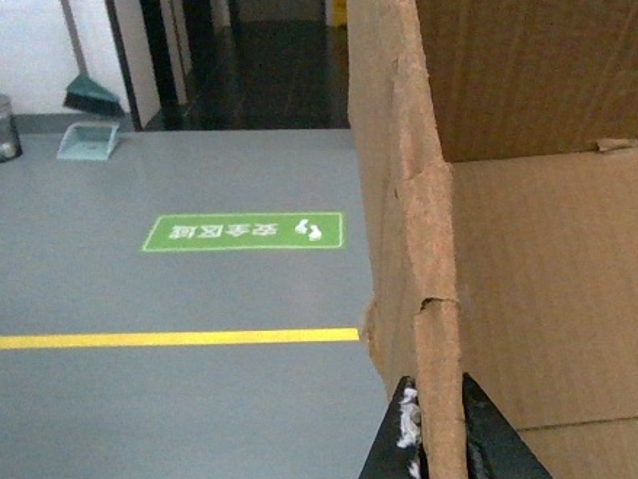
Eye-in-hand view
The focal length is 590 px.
Is the point at 486,22 or is the point at 534,138 the farther one from the camera?

point at 534,138

Could you tell me how far apart the point at 515,122 and the point at 606,214 really are? (in cm)

7.1

From this vantage point, how far off is the point at 515,122? (in cm)

30.1

Give the depth of the point at 502,341 relative to the camera. (in cm)

27.2

Distance of the point at 606,214 from the lens? (in cm)

30.5

